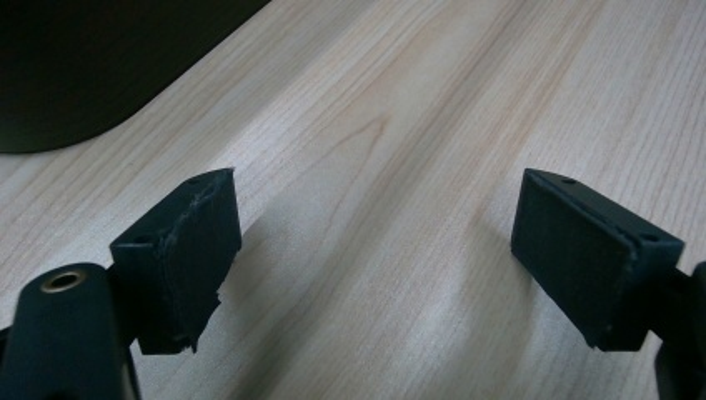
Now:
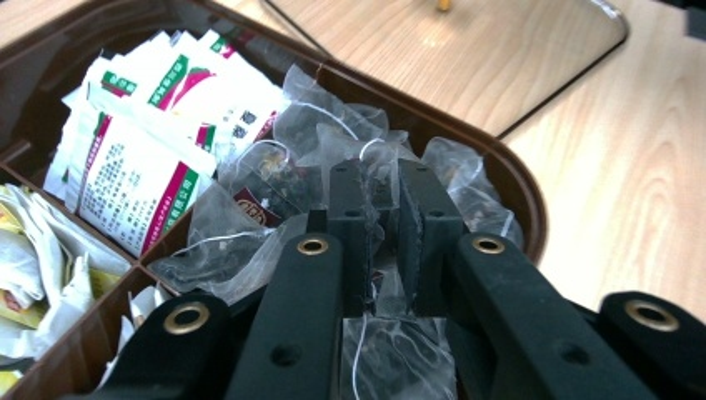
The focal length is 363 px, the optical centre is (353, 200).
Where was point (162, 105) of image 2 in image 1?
out of view
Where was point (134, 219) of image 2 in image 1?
out of view
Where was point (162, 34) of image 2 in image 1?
out of view
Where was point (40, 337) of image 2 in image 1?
out of view
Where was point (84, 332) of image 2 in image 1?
out of view
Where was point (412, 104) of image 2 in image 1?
out of view
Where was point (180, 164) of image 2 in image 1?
out of view
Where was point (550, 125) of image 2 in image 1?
out of view
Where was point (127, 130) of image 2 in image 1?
out of view
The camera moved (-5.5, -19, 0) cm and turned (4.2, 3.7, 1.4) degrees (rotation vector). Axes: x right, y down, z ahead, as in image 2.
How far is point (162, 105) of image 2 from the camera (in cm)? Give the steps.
In image 1: out of view, so can't triangulate
Estimated depth: about 18.3 cm
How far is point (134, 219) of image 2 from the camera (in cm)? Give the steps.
In image 1: out of view, so can't triangulate
Estimated depth: about 17.1 cm
